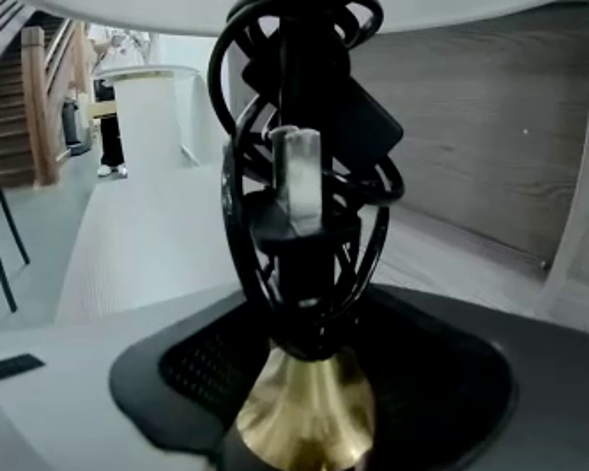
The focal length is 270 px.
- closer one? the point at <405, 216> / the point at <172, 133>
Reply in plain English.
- In this photo, of the point at <405, 216> and the point at <172, 133>, the one closer to the camera is the point at <405, 216>.
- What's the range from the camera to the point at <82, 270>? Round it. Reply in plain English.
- The depth of the point at <82, 270> is 27cm.
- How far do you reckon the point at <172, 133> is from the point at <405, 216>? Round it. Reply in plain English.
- The point at <172, 133> and the point at <405, 216> are 117cm apart.
